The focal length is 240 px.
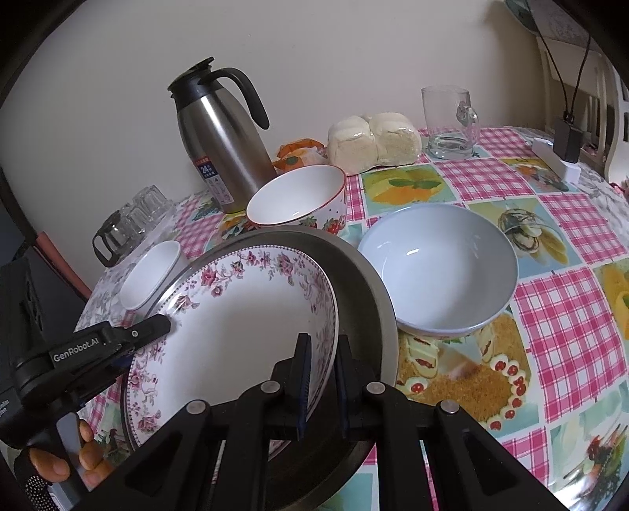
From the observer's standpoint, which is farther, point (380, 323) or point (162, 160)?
point (162, 160)

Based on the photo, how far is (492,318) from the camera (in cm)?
10.4

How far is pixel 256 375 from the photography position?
0.512 ft

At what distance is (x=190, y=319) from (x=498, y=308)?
24.0cm

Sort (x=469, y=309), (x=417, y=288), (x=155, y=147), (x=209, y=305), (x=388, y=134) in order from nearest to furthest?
(x=469, y=309) → (x=417, y=288) → (x=209, y=305) → (x=388, y=134) → (x=155, y=147)

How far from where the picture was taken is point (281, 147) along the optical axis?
43.1cm

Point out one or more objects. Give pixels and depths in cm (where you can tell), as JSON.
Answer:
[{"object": "steel thermos", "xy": [220, 146], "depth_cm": 31.1}, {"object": "metal pan", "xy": [366, 283], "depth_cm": 13.7}, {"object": "floral plate", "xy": [236, 326], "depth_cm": 18.8}, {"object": "glass mug", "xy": [448, 122]}, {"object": "pale blue bowl", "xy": [436, 271], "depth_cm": 17.8}, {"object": "strawberry bowl", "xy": [299, 201], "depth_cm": 29.1}]

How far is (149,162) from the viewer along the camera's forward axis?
507mm

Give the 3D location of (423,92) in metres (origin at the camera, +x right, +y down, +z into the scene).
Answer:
(0.161, -0.283, 0.262)

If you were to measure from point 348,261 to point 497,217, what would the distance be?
0.20 meters

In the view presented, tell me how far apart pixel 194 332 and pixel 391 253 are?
7.17 inches

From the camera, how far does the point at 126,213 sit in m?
0.43

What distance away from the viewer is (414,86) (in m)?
0.37

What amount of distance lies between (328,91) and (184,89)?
0.29m

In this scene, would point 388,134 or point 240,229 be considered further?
point 240,229

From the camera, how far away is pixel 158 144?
1.545ft

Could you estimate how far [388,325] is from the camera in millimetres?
115

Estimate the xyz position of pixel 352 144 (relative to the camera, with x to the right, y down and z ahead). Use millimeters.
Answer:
(48, -190, 305)
